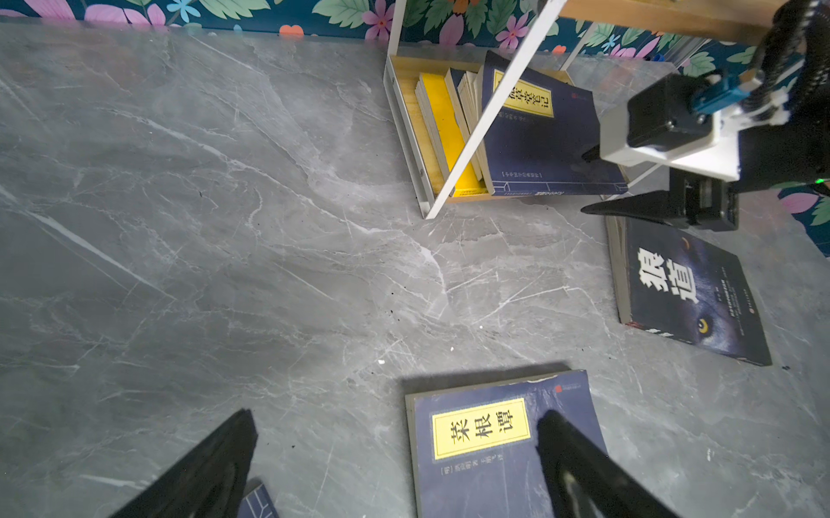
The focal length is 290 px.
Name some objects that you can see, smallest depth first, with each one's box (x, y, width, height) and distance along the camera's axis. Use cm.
- dark blue book: [405, 371, 201, 147]; 23.6 cm
- dark blue book: [477, 51, 151, 145]; 29.3 cm
- white metal bookshelf: [384, 0, 212, 219]; 29.9 cm
- yellow book: [416, 73, 72, 124]; 30.2 cm
- black book: [606, 217, 166, 149]; 36.6 cm

